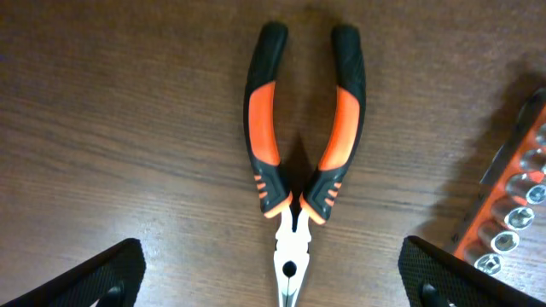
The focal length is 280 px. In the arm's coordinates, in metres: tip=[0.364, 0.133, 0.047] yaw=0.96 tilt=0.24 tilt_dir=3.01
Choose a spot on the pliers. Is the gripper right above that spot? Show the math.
Pliers: pixel (277, 199)
Spot straight below the gripper: (281, 204)
Error right in the picture: about -0.002 m
Error up in the picture: about 0.002 m
Picture right, in the arm's axes = (cos(yaw), sin(yaw)) = (cos(0.96), sin(0.96)) = (0.574, 0.819)
Picture up, in the arm's axes = (-sin(yaw), cos(yaw)) = (-0.819, 0.574)
Move = error right * picture right + error up * picture up = -0.002 * (0.574, 0.819) + 0.002 * (-0.819, 0.574) = (-0.003, 0.000) m
New position = tip + move = (0.364, 0.133) + (-0.003, 0.000) = (0.361, 0.133) m
Distance to move = sqrt((-0.003)^2 + 0.000^2) = 0.003 m
Lined up (within 0.02 m)? 0.003 < 0.02, so yes
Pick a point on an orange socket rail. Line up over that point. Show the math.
Orange socket rail: pixel (513, 187)
Spot straight below the gripper: (281, 204)
Error right in the picture: about 0.105 m
Error up in the picture: about 0.012 m
Picture right, in the arm's axes = (cos(yaw), sin(yaw)) = (cos(0.96), sin(0.96)) = (0.574, 0.819)
Picture up, in the arm's axes = (-sin(yaw), cos(yaw)) = (-0.819, 0.574)
Move = error right * picture right + error up * picture up = 0.105 * (0.574, 0.819) + 0.012 * (-0.819, 0.574) = (0.050, 0.093) m
New position = tip + move = (0.364, 0.133) + (0.050, 0.093) = (0.414, 0.226) m
Distance to move = sqrt(0.050^2 + 0.093^2) = 0.106 m
Lined up already (within 0.02 m)? 0.106 >= 0.02, so no
